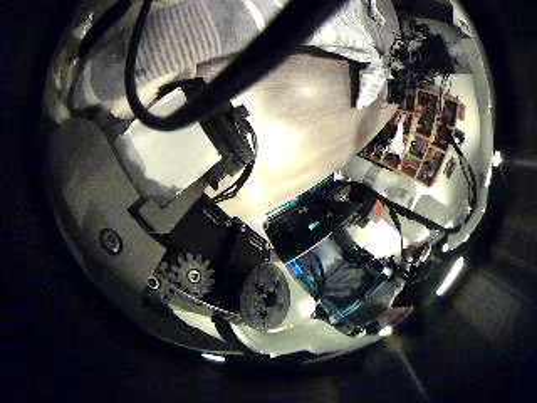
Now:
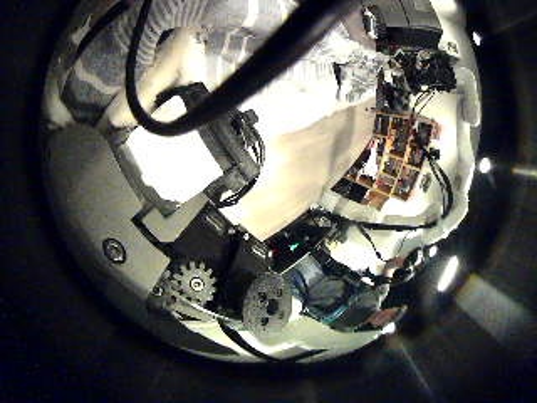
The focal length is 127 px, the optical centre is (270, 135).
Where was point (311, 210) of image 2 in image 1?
[334, 182]
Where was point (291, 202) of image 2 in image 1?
[311, 155]
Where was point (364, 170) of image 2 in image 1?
[391, 147]
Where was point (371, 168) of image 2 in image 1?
[398, 145]
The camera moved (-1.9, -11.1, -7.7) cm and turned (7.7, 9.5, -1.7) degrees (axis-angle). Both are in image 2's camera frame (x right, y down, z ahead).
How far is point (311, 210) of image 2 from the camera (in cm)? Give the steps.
Match in image 1: (334, 182)
Lens distortion: too large to triangulate
Depth: about 58.6 cm
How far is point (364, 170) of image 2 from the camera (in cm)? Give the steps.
Match in image 1: (391, 147)
Lens distortion: too large to triangulate
Depth: about 138.6 cm
